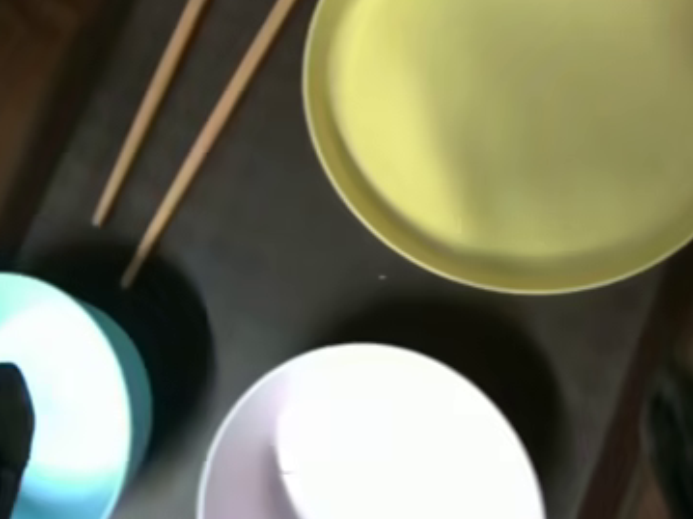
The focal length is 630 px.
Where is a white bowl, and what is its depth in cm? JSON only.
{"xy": [365, 450], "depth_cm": 25.5}
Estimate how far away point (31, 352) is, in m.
0.285
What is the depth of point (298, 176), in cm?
28.7
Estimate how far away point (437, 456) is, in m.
0.246
